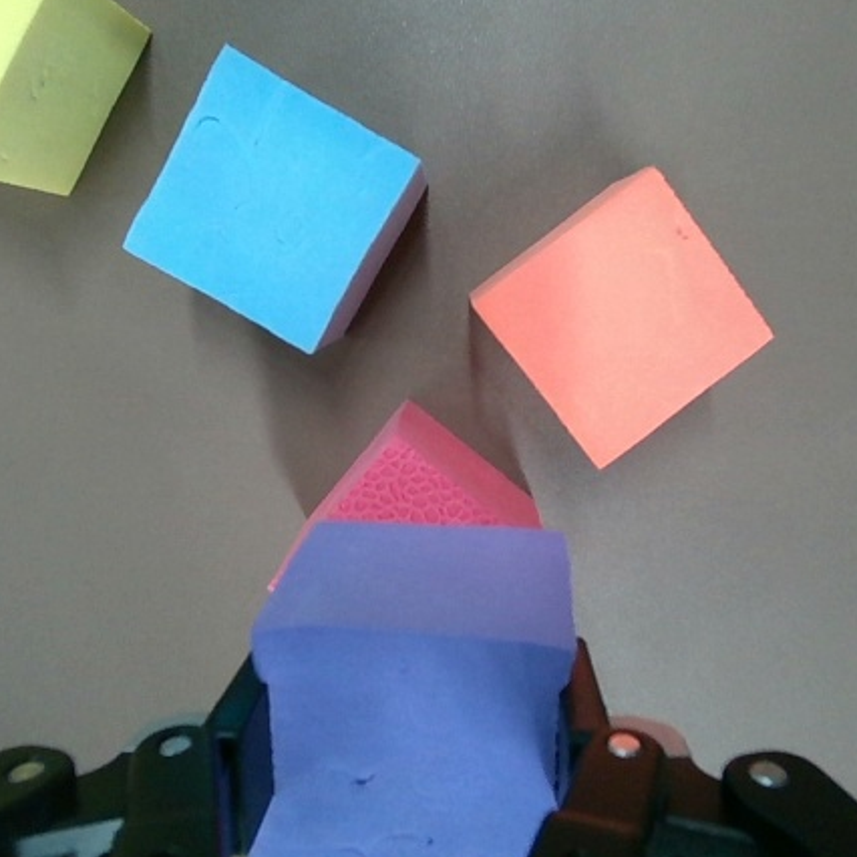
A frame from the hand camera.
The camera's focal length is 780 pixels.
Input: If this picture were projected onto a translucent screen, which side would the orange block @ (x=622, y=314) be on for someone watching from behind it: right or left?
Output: left
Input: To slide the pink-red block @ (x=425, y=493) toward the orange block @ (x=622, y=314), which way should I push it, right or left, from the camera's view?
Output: right
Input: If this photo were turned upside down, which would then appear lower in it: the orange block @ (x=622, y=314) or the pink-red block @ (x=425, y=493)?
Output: the orange block
